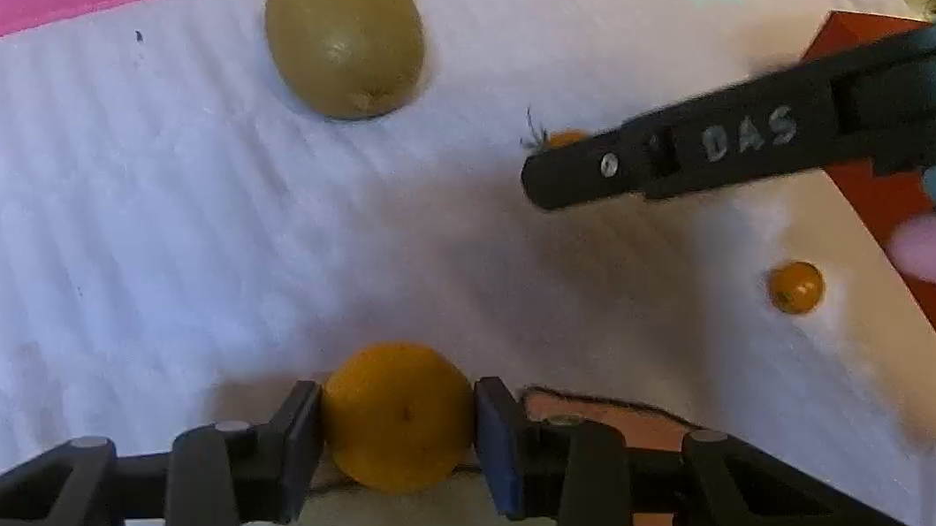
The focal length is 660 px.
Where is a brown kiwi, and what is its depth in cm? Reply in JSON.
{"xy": [345, 46], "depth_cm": 21.8}
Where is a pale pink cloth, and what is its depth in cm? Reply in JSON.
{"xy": [42, 239], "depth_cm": 18.3}
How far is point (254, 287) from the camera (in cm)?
19.1
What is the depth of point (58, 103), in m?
0.210
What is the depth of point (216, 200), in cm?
20.6
